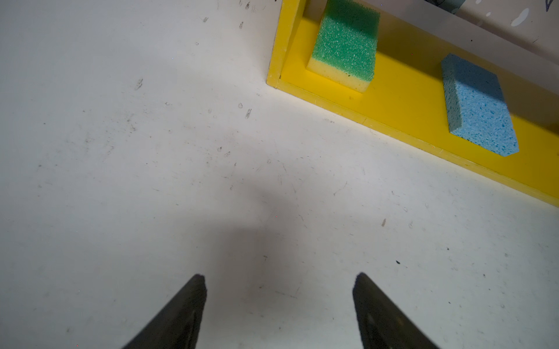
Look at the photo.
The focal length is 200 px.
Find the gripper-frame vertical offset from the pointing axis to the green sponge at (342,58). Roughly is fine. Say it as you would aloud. four inches up
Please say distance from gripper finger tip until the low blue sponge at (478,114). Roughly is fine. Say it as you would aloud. eleven inches
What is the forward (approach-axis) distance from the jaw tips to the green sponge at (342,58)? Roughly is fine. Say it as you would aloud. six inches
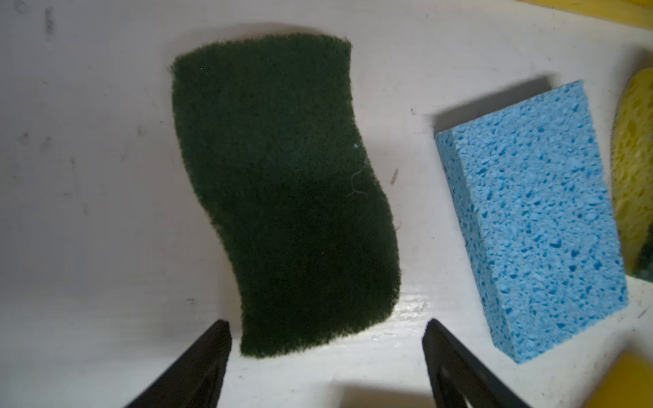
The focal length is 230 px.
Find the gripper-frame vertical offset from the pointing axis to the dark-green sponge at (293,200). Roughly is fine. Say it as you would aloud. two inches up
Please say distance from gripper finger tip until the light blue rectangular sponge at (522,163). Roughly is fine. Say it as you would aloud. five inches
